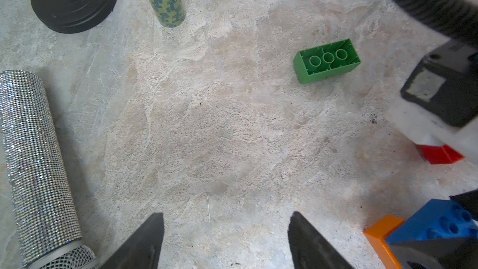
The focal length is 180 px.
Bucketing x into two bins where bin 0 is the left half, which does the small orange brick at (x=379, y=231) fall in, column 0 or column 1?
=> column 1
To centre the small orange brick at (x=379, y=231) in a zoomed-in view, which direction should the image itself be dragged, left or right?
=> left
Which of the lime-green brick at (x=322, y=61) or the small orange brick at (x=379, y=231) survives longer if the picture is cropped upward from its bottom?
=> the lime-green brick
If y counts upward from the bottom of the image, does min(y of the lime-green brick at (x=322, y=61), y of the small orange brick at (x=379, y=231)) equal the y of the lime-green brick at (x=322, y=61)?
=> no
